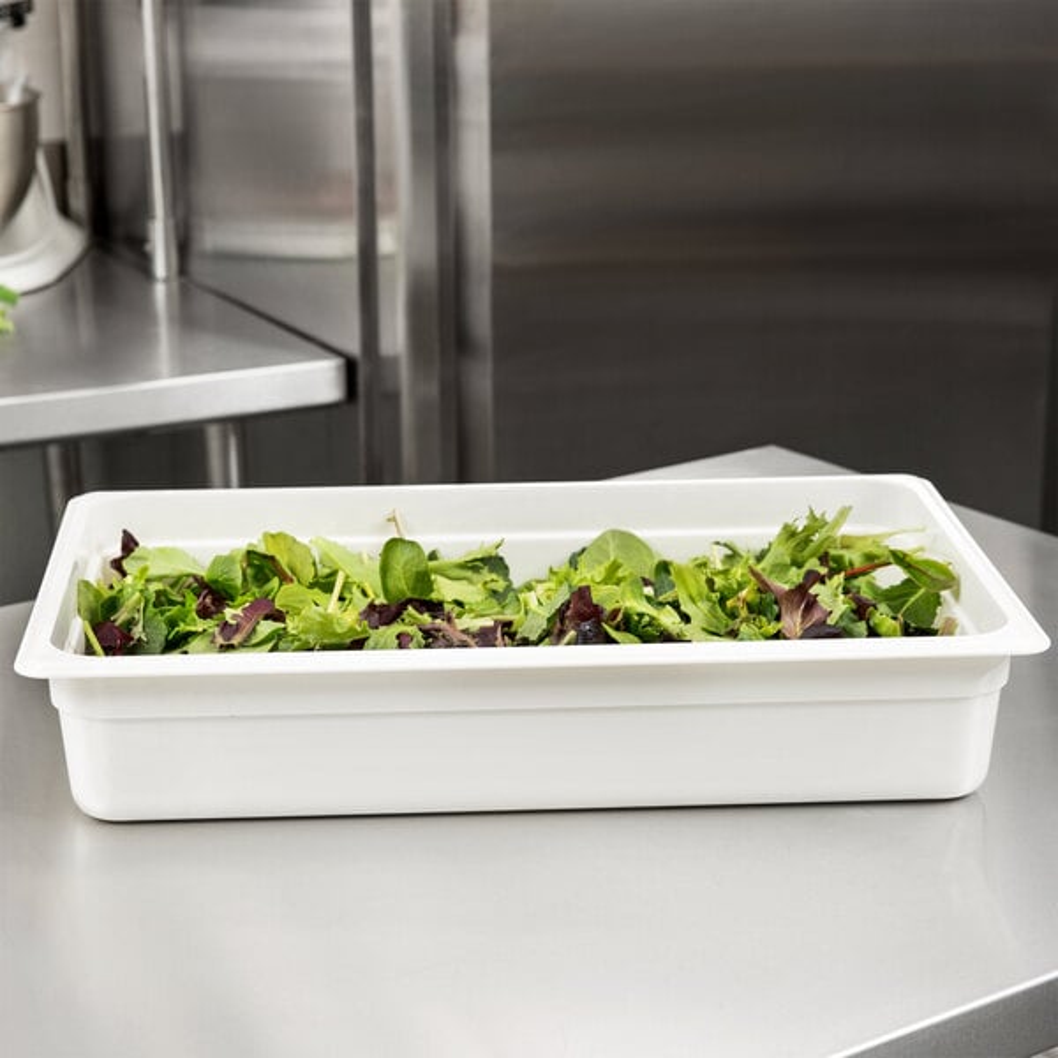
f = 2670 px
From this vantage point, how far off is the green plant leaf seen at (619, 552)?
Roughly 60.6 in from the viewpoint.
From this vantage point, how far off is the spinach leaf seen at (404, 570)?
Roughly 58.1 in from the viewpoint.
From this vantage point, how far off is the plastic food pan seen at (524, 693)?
Roughly 53.7 in from the viewpoint.
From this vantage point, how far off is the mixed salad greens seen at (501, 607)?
Roughly 58.5 in from the viewpoint.
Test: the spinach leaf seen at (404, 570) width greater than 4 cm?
No
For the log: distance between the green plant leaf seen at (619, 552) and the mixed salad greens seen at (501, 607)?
About 3.6 in, straight-line.
